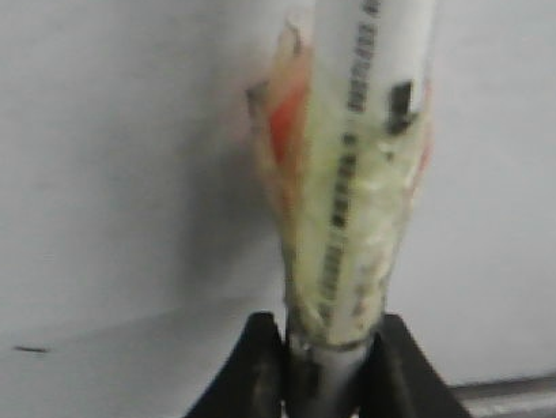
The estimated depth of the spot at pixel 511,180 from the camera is 13.6 cm.
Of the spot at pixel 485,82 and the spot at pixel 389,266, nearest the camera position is the spot at pixel 389,266.
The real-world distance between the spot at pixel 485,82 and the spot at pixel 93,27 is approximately 6.7 cm.
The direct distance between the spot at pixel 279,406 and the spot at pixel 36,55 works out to 5.8 cm.
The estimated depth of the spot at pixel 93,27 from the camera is 9.1 cm.
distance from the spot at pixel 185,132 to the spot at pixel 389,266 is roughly 3.8 cm
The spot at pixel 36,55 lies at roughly 9.1 cm from the camera.
